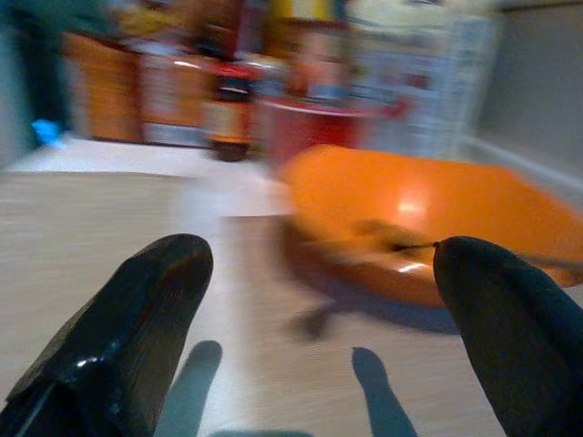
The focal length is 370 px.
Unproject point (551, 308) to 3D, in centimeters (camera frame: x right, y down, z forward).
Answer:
(4.4, 1.6, 6.3)

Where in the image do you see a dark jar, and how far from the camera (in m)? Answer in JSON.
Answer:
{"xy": [228, 123], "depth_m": 0.452}

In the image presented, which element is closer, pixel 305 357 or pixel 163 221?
pixel 305 357

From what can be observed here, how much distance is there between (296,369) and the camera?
170 millimetres

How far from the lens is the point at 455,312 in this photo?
0.308 ft

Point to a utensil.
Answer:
(401, 245)

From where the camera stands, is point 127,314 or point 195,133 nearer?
point 127,314

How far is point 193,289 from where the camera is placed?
0.09 metres

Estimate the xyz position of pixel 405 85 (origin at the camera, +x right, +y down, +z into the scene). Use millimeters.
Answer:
(133, -163, 452)

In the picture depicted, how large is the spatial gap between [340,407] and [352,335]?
0.147ft

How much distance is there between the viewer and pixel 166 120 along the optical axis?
0.48m

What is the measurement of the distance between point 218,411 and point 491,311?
115 mm

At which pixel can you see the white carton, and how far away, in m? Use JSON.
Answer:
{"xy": [429, 78], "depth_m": 0.430}

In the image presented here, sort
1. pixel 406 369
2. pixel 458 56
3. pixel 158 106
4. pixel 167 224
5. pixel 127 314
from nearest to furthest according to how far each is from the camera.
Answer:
pixel 127 314, pixel 406 369, pixel 167 224, pixel 458 56, pixel 158 106

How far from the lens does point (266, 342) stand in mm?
183

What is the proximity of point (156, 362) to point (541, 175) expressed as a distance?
19.67 inches

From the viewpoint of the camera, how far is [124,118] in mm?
479

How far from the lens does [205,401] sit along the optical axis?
0.490 ft

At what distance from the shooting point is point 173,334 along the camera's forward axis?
0.08 m

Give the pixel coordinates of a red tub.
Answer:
(320, 123)

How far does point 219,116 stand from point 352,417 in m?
0.39
